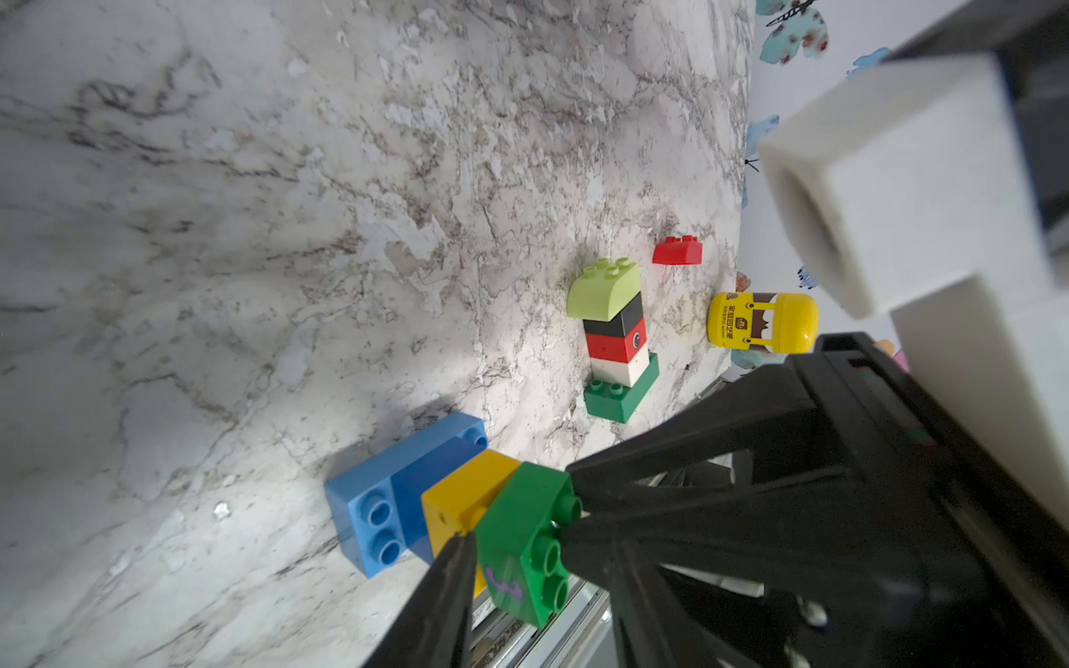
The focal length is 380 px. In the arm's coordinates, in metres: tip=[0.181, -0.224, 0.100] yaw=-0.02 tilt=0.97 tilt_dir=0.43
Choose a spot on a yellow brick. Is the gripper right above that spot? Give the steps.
Yellow brick: pixel (458, 499)
Where the gripper would land: (442, 503)
Offset right in the image ≈ 0.004 m
Offset up in the image ≈ 0.001 m
Image right, in the arm's axes = (cos(yaw), sin(yaw)) = (cos(-0.02), sin(-0.02)) = (1.000, -0.020)
Image up, in the arm's axes = (-sin(yaw), cos(yaw)) = (0.020, 1.000)
Move = offset right × image right + offset up × image up = 0.004 × (1.000, -0.020) + 0.001 × (0.020, 1.000) = (0.004, 0.001) m
Goal = tip + move = (0.181, -0.224) + (0.004, 0.001) = (0.185, -0.223) m
Length of the move = √(0.004² + 0.001²) = 0.004 m
Lined up (within 0.02 m)? 0.004 < 0.02, so yes
